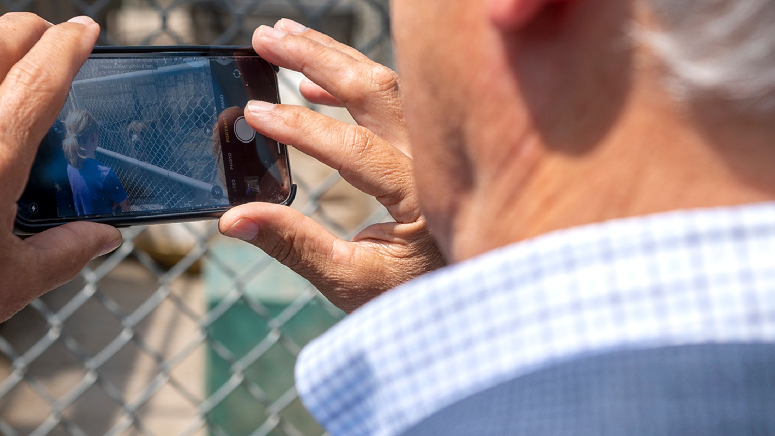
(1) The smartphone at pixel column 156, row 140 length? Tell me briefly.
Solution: Roughly 14.1 cm at its longest.
